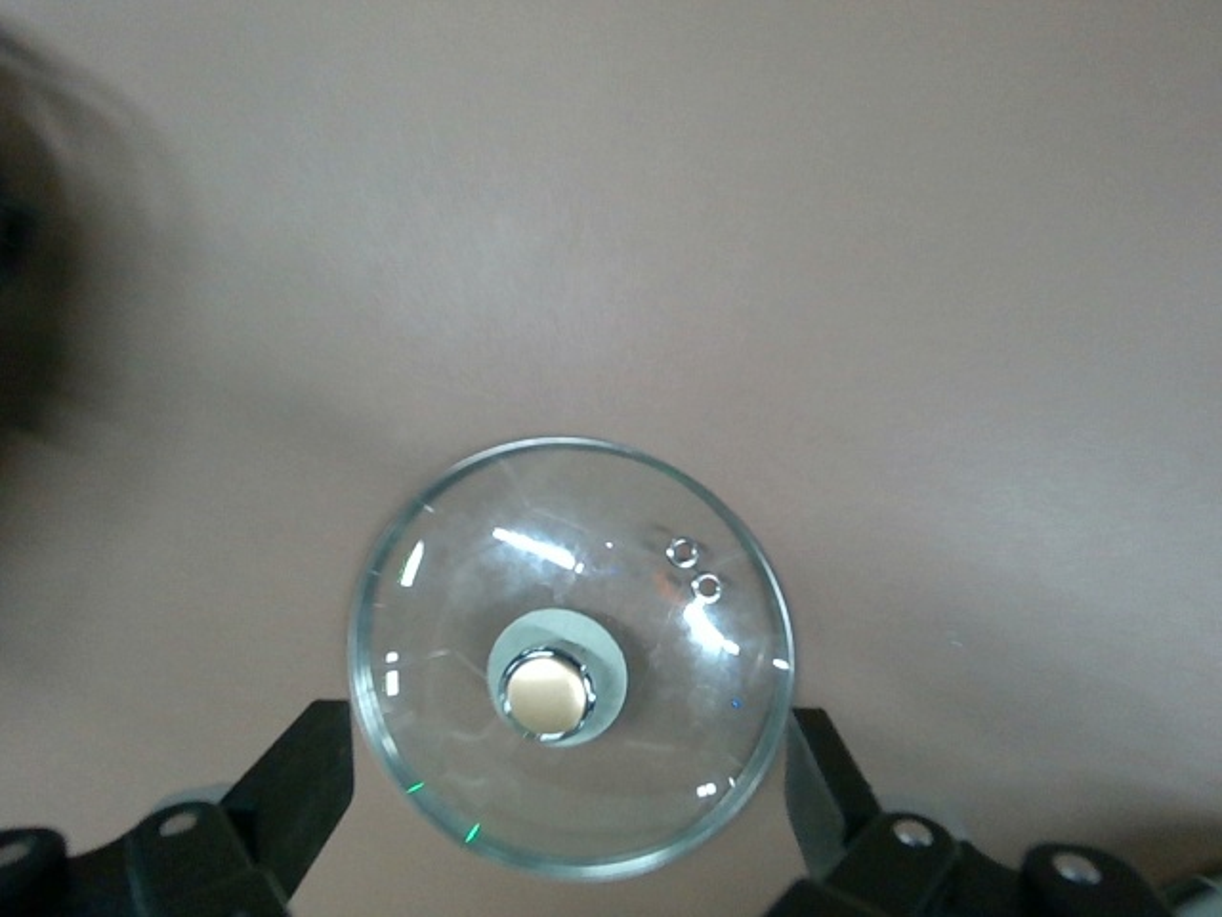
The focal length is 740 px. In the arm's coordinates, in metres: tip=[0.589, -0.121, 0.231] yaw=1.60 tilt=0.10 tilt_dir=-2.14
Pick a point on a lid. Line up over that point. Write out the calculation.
Lid: at (650, 572)
Spot straight below the gripper: (636, 569)
Offset right in the picture ≈ 0.008 m
Offset up in the picture ≈ -0.001 m
Picture right, in the arm's axes = (cos(yaw), sin(yaw)) = (cos(1.60), sin(1.60)) = (-0.029, 1.000)
Picture up, in the arm's axes = (-sin(yaw), cos(yaw)) = (-1.000, -0.029)
Move = offset right · picture right + offset up · picture up = 0.008 · (-0.029, 1.000) + (-0.001) · (-1.000, -0.029) = (0.001, 0.008) m
New position = tip + move = (0.589, -0.121) + (0.001, 0.008) = (0.590, -0.113) m
Distance to move = √(0.001² + 0.008²) = 0.008 m
Lined up already (within 0.02 m)? 0.008 < 0.02, so yes
